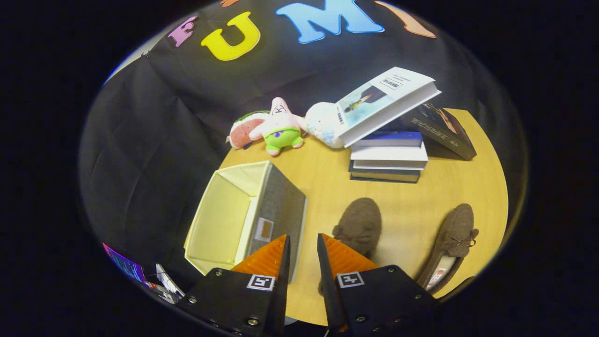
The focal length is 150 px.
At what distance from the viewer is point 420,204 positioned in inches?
10.23

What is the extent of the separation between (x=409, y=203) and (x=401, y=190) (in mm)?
40

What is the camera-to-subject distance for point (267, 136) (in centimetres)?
51.5

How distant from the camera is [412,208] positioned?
264mm

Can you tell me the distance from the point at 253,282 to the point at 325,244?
71mm

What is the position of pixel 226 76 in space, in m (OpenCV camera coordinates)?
(-0.404, -0.584, 0.566)

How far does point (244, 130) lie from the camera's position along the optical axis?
622 mm

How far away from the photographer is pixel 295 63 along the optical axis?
0.479 meters

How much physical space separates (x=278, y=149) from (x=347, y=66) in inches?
18.81

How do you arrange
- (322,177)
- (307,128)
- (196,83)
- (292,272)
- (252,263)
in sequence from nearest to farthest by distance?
1. (252,263)
2. (292,272)
3. (322,177)
4. (307,128)
5. (196,83)

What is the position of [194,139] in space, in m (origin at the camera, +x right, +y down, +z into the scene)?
(-0.783, -0.287, 0.874)

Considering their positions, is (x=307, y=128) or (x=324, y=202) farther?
(x=307, y=128)

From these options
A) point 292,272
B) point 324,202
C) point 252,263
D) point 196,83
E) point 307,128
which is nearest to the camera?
point 252,263

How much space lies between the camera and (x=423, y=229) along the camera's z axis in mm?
225

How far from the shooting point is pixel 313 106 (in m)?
0.463

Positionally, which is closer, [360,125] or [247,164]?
[360,125]

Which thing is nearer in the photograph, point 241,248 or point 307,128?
point 241,248

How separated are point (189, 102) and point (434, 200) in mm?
1354

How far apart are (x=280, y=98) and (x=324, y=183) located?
1.536 ft

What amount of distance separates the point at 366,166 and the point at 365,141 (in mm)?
69

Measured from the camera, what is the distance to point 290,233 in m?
0.295

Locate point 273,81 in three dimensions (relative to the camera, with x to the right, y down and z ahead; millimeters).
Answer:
(-141, -491, 575)

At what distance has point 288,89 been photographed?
602 millimetres
